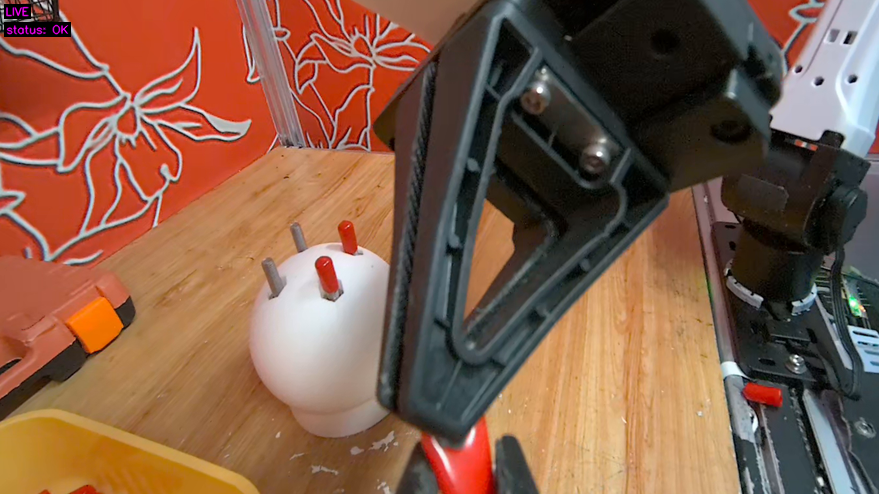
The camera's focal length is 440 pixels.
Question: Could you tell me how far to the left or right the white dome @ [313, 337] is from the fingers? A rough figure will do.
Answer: left by 95 millimeters

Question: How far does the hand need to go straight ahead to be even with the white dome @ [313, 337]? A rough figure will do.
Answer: 154 millimeters

